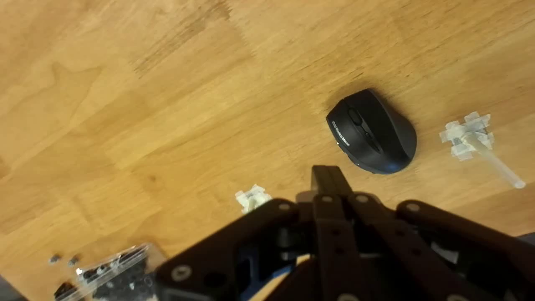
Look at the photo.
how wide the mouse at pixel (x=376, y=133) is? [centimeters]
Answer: ~6.9 centimeters
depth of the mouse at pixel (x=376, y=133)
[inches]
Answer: ~12.0 inches
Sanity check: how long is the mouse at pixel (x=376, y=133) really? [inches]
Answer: ~3.9 inches
